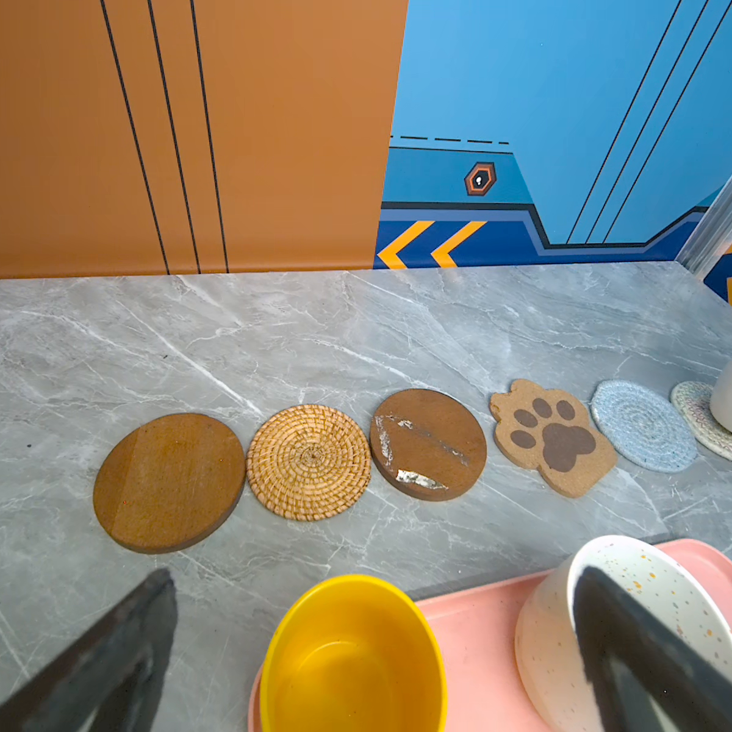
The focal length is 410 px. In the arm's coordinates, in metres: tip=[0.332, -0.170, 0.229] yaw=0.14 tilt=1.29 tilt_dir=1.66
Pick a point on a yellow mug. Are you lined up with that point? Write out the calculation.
Yellow mug: pixel (350, 665)
Spot straight below the gripper: below the picture
Gap right in the picture ≈ 0.018 m
Gap up in the picture ≈ 0.031 m
Picture right, in the arm's axes = (cos(yaw), sin(yaw)) = (cos(0.14), sin(0.14)) = (0.990, 0.140)
Picture up, in the arm's axes = (-sin(yaw), cos(yaw)) = (-0.140, 0.990)
Move = gap right × picture right + gap up × picture up = 0.018 × (0.990, 0.140) + 0.031 × (-0.140, 0.990) = (0.013, 0.033) m
Goal = tip + move = (0.332, -0.170) + (0.013, 0.033) = (0.345, -0.137) m
Distance to move = √(0.013² + 0.033²) = 0.035 m
Lined up (within 0.02 m)? 0.035 ≥ 0.02, so no
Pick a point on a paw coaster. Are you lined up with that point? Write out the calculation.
Paw coaster: pixel (553, 437)
Spot straight below the gripper: below the picture
Gap right in the picture ≈ 0.213 m
Gap up in the picture ≈ 0.210 m
Picture right, in the arm's axes = (cos(yaw), sin(yaw)) = (cos(0.14), sin(0.14)) = (0.990, 0.140)
Picture up, in the arm's axes = (-sin(yaw), cos(yaw)) = (-0.140, 0.990)
Move = gap right × picture right + gap up × picture up = 0.213 × (0.990, 0.140) + 0.210 × (-0.140, 0.990) = (0.181, 0.238) m
Goal = tip + move = (0.332, -0.170) + (0.181, 0.238) = (0.513, 0.068) m
Distance to move = √(0.181² + 0.238²) = 0.299 m
Lined up (within 0.02 m)? 0.299 ≥ 0.02, so no
